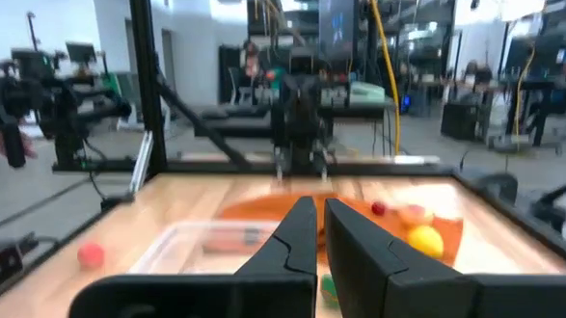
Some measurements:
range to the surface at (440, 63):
501.8 centimeters
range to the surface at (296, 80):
58.8 centimeters
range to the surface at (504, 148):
418.8 centimeters
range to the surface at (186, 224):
39.2 centimeters
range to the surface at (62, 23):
423.9 centimeters
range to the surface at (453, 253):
44.3 centimeters
